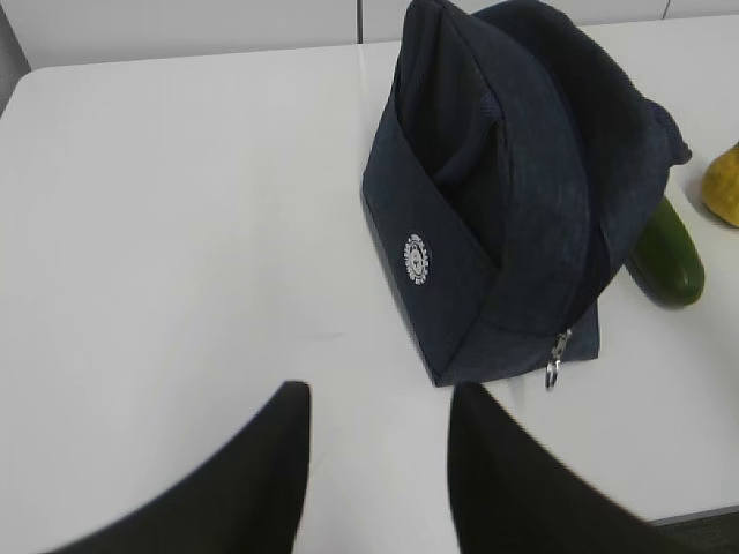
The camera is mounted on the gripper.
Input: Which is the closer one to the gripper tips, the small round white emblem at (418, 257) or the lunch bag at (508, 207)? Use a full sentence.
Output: Comparing distances from the fingertips to the small round white emblem at (418, 257) and to the lunch bag at (508, 207), the shorter one belongs to the lunch bag.
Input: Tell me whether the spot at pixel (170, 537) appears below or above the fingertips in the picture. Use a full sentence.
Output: In the picture, the spot at pixel (170, 537) is below the fingertips.
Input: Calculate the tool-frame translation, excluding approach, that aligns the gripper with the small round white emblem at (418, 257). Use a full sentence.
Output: To center the small round white emblem at (418, 257) on the tool axis, the gripper moves 2.9 cm right and 6.4 cm down.
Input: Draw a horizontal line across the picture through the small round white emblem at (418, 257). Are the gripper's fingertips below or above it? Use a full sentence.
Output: The gripper's fingertips appear below the small round white emblem at (418, 257) in the picture.
